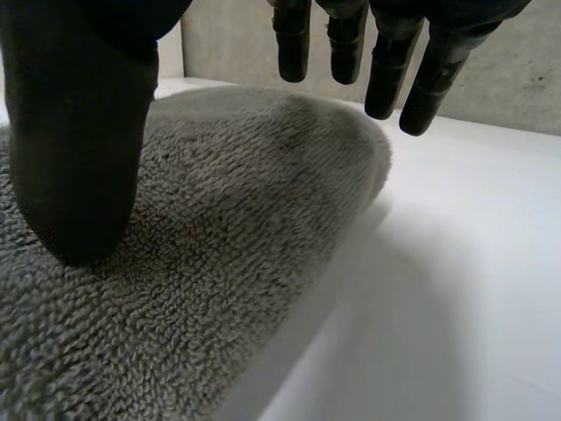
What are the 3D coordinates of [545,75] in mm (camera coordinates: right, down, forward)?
(397, -195, 506)

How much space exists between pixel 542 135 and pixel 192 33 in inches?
31.01

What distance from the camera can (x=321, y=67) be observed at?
0.71m

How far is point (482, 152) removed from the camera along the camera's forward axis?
0.47m

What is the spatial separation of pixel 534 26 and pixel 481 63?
0.07m

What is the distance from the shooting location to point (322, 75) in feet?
2.33

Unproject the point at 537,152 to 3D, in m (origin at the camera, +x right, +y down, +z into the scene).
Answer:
(0.359, -0.076, 0.471)

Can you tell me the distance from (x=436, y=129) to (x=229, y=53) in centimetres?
53.1

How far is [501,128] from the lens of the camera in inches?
21.64

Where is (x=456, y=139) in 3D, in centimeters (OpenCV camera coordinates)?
(26.4, -10.1, 50.7)

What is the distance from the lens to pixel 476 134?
523 millimetres

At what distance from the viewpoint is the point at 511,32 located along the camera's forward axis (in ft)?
1.68

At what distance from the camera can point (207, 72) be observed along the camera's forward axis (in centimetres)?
89.0

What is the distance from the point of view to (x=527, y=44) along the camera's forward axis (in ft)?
1.66

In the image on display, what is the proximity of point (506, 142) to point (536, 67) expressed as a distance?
0.12 metres

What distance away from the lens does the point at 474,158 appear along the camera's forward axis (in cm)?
45.5
